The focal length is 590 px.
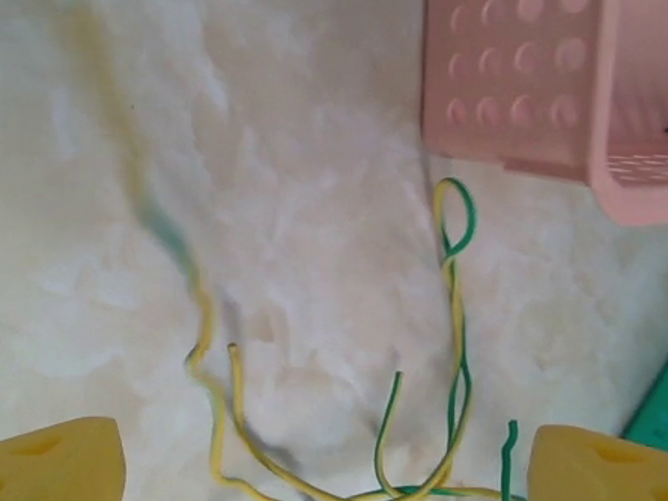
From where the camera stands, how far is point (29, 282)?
16.6 centimetres

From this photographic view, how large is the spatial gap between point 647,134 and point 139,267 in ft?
0.792

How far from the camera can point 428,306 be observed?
0.787ft

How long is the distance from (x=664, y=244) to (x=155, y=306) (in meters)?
0.263

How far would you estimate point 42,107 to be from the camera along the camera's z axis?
15.9cm

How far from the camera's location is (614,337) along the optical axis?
1.002ft

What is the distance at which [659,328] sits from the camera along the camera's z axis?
324 mm

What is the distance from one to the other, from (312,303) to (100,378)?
75 mm

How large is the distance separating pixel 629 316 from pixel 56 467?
0.986 ft

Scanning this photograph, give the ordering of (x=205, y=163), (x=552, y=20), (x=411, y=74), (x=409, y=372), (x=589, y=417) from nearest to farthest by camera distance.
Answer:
1. (x=552, y=20)
2. (x=205, y=163)
3. (x=411, y=74)
4. (x=409, y=372)
5. (x=589, y=417)

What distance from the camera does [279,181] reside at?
198 mm

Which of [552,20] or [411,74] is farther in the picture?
[411,74]

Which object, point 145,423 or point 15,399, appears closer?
point 15,399

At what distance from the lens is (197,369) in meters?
0.196

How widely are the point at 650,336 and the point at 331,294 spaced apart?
0.666 feet

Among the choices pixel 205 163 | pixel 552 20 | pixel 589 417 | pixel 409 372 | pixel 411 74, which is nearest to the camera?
pixel 552 20

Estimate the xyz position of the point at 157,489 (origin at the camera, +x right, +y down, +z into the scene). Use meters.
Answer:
(-0.059, 0.080, 0.197)

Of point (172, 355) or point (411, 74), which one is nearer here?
point (172, 355)

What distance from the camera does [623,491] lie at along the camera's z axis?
0.233 ft

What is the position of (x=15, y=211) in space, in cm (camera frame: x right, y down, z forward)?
(-8.8, -1.1, 16.1)

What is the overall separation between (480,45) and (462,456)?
17.7 cm

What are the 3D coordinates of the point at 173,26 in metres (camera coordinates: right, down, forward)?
(-0.047, -0.066, 0.171)

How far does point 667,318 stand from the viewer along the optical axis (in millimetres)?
326
